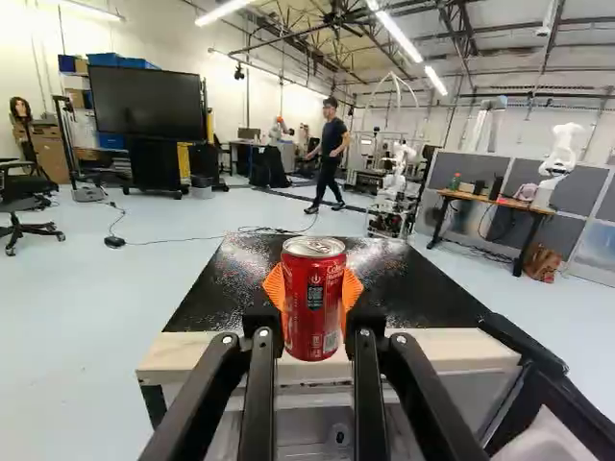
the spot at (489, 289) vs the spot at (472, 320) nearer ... spot at (472, 320)
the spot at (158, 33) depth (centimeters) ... 466
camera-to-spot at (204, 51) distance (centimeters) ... 537
